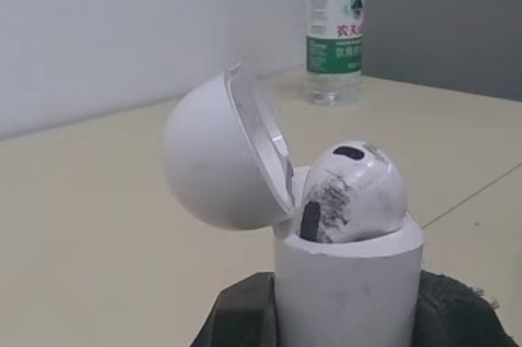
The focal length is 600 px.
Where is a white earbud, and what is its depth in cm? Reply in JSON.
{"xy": [355, 196], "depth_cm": 7.3}
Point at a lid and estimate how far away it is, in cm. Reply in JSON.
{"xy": [227, 170], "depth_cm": 7.3}
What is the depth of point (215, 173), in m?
0.073
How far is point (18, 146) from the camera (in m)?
0.559
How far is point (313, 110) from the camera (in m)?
0.651
